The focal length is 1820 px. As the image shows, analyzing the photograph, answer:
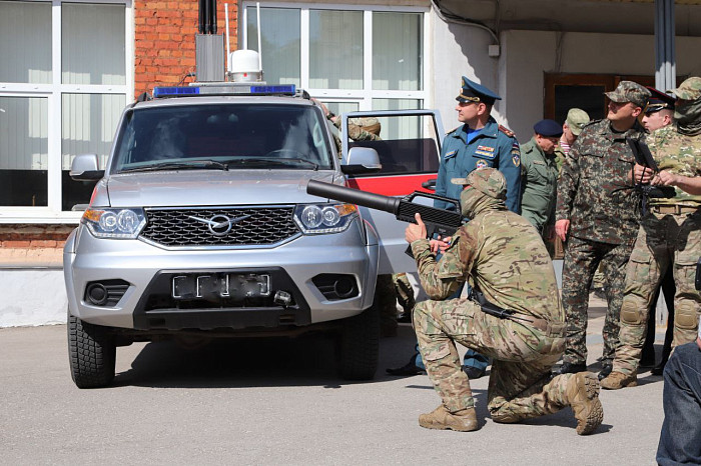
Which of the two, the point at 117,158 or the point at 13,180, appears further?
the point at 13,180

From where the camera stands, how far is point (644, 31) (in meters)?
22.9

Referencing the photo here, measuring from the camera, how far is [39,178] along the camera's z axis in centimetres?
2067

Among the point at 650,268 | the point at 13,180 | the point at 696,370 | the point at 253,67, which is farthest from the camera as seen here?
the point at 13,180

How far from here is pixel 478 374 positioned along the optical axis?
12164 mm

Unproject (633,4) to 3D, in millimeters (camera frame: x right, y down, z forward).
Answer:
(3506, -2836, 22566)

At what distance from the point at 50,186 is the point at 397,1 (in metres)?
4.74

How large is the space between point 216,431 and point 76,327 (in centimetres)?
227

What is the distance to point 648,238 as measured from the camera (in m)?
11.5

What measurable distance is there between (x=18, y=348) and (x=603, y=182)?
6.02 metres

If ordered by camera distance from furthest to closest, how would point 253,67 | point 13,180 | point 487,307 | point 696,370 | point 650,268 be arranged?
point 13,180
point 253,67
point 650,268
point 487,307
point 696,370

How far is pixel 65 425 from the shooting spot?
32.8 ft

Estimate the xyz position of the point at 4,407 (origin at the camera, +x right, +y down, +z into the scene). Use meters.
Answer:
(-2.09, 1.06, 11.00)

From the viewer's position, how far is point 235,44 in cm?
2103

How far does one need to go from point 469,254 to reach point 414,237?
0.51m

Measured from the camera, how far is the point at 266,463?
8.44m

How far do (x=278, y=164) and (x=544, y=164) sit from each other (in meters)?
4.07

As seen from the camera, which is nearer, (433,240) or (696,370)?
(696,370)

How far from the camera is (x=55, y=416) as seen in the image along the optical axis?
10.4 m

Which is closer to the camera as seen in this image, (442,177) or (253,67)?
(442,177)

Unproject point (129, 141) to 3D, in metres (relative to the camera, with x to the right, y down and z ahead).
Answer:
(-1.59, -0.66, 13.12)

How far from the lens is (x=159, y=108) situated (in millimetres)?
13428

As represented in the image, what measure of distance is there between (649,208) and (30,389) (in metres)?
4.23
